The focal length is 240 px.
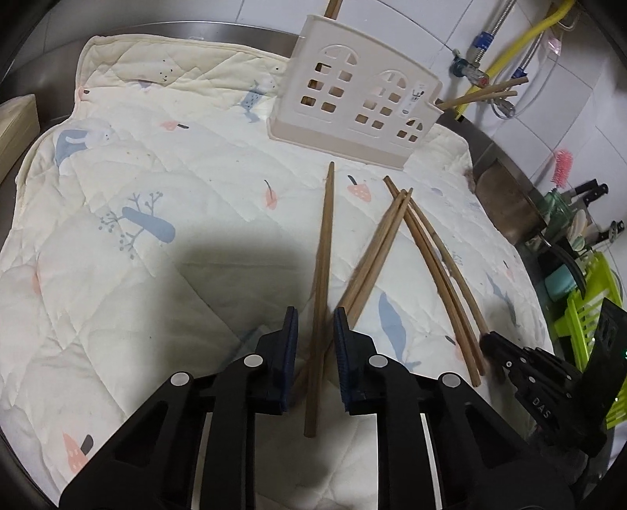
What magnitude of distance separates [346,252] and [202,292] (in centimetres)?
10.5

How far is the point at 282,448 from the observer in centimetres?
8.8

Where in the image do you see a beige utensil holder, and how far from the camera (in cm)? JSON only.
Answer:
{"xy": [352, 102], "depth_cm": 21.1}

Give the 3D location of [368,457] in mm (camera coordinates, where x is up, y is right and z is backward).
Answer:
(-113, 29, -96)

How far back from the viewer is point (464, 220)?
1.005 feet

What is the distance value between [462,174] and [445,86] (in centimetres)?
20.4

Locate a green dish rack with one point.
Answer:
[588, 314]

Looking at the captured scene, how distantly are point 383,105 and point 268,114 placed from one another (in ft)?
0.457

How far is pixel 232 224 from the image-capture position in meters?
0.155

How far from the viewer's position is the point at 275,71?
0.791ft

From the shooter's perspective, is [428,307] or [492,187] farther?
[492,187]

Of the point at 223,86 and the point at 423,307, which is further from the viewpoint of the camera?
the point at 223,86

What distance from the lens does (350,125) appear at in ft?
0.768

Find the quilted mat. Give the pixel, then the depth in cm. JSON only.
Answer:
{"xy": [157, 197], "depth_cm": 14.2}

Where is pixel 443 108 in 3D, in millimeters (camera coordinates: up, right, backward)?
(181, 159, -230)

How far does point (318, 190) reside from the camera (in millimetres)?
211

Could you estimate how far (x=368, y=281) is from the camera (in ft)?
0.538

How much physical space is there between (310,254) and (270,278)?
3.6cm

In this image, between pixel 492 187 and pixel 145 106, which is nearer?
pixel 145 106

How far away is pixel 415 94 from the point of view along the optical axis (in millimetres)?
206
